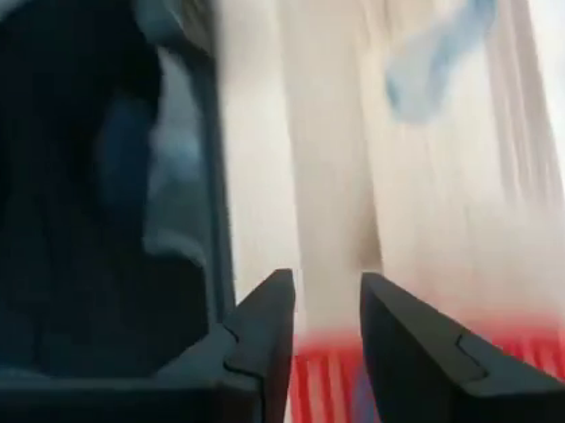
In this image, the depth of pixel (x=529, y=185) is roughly 0.22m.
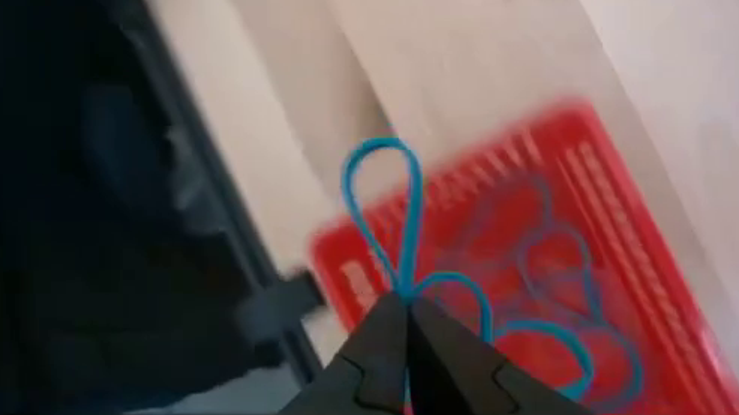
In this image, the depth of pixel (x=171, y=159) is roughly 0.28m.
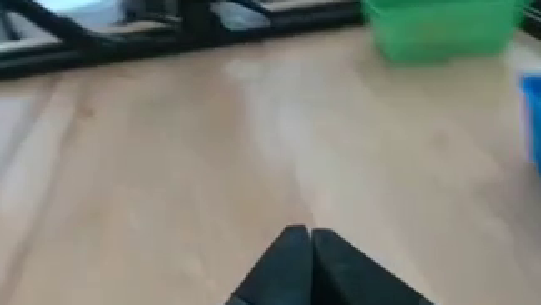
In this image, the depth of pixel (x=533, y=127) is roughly 0.35m.
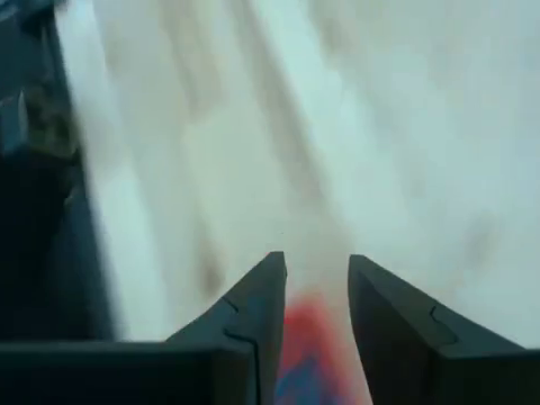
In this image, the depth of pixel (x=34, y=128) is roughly 0.28m.
